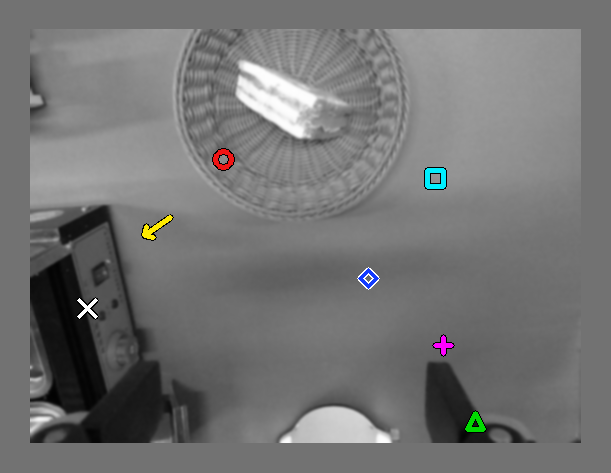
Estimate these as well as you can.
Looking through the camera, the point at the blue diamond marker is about 66.9 cm away.
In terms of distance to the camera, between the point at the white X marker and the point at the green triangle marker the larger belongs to the point at the white X marker.
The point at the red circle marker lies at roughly 61.3 cm from the camera.
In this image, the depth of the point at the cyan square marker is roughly 61.2 cm.
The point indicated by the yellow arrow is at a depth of 68.1 cm.
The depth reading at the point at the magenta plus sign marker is 69.3 cm.
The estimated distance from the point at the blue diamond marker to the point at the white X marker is 38.3 cm.
